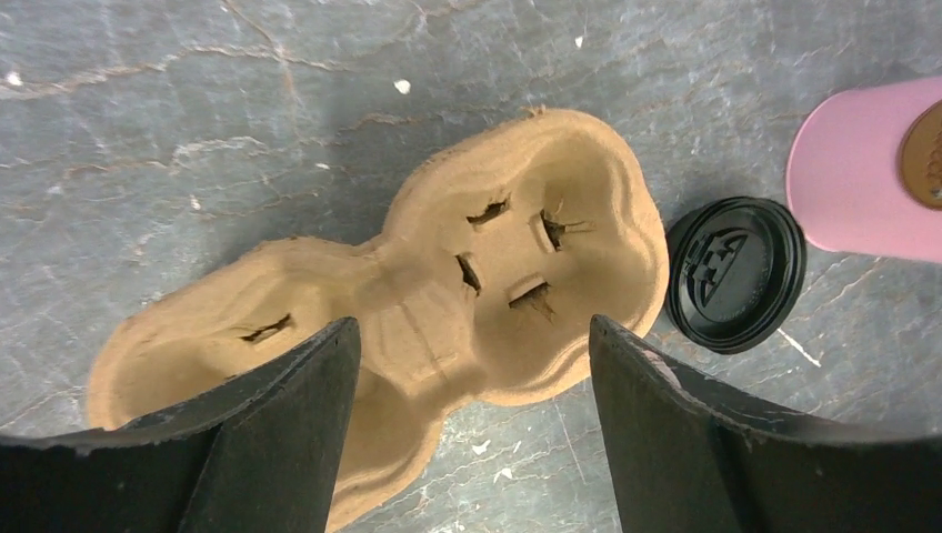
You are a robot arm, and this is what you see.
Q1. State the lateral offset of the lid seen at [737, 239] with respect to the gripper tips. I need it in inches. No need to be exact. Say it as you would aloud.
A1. Six inches right

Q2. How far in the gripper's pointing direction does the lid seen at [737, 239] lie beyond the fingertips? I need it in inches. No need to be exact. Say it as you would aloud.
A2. Four inches

